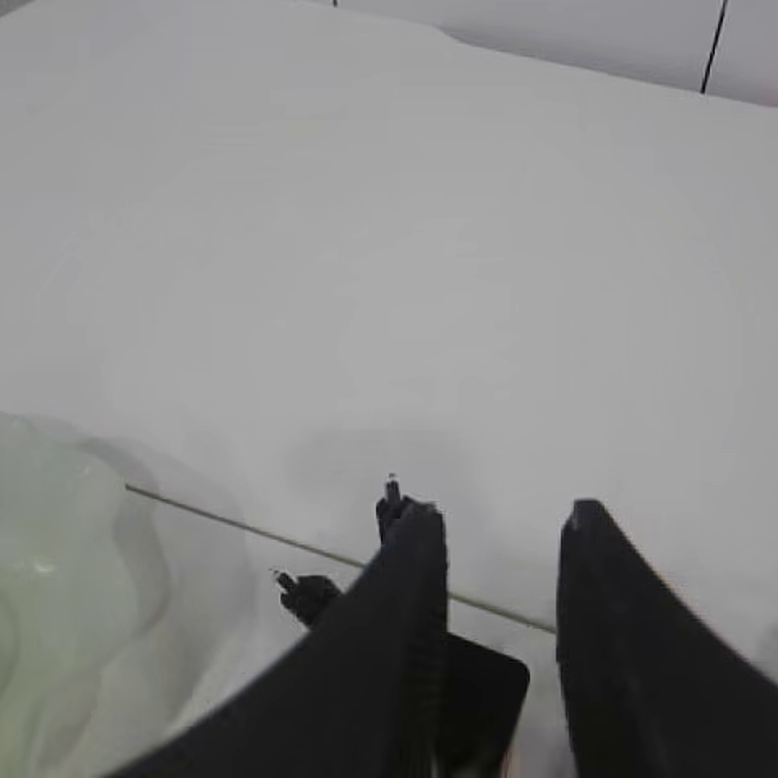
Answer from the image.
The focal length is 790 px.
Question: how far to the pen holder @ <491, 699> from gripper tips in each direction
Measure in cm. Number only. Count right and up and forward as positive.
Answer: -0.1, -14.5, 9.9

